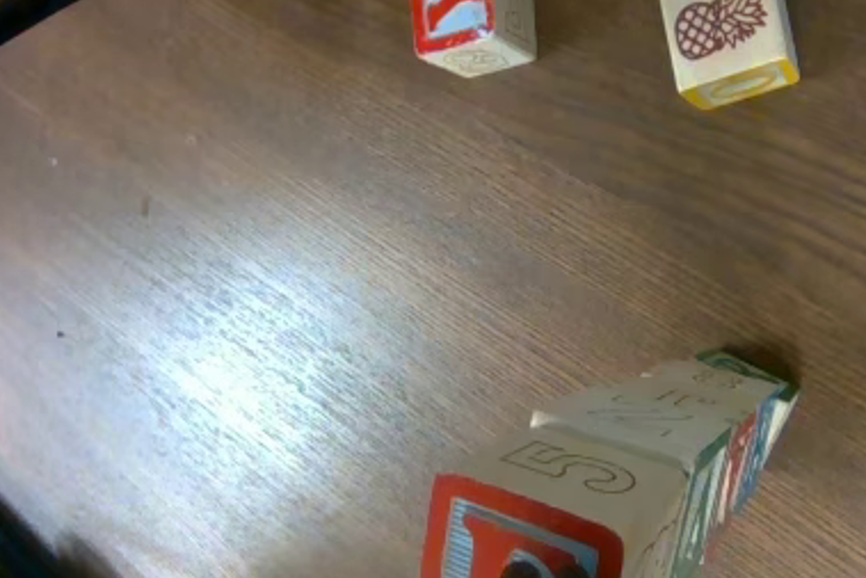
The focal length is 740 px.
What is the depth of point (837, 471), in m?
0.225
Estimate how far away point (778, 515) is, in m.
0.234
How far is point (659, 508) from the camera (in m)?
0.102
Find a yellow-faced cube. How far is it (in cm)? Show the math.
Pixel: (725, 14)
Edges: (669, 44), (787, 15)
Size in the image = √((787 − 669)² + (44 − 15)²) = 122 px
Physical size ≈ 3.2 cm
Depth = focal length × physical size ÷ size in the image = 740 × 3.2 ÷ 122 = 19.4 cm
